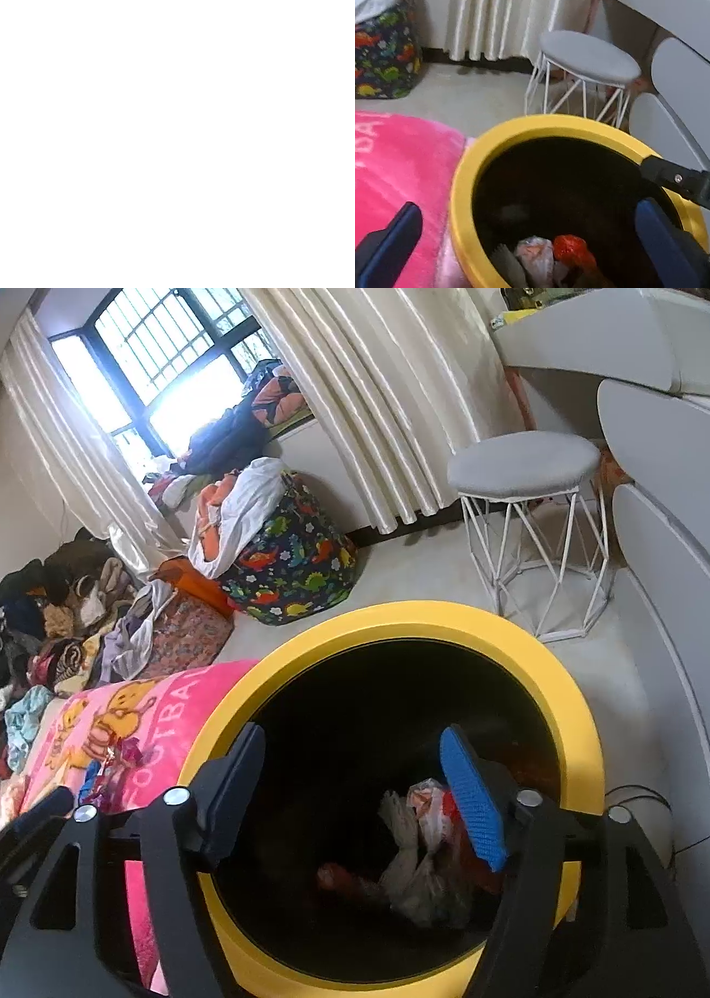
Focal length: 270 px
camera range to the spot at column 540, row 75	96.0 cm.
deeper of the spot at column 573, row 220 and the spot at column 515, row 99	The spot at column 515, row 99.
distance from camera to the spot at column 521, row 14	120.7 cm.
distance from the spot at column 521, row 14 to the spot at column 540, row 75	46.4 cm.
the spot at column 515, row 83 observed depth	141.7 cm.
